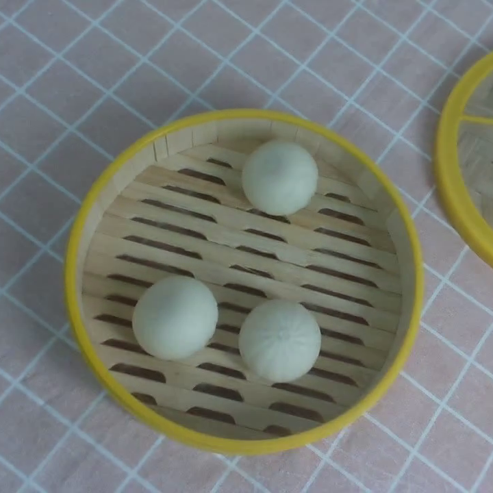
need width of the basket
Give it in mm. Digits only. 217
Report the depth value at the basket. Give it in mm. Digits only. 383
